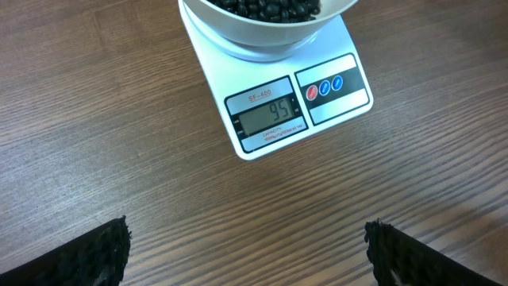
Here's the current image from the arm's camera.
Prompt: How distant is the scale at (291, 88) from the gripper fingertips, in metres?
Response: 0.179 m.

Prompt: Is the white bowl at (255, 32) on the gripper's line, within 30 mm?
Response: no

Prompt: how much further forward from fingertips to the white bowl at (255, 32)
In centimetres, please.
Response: Close to 12.1 cm.

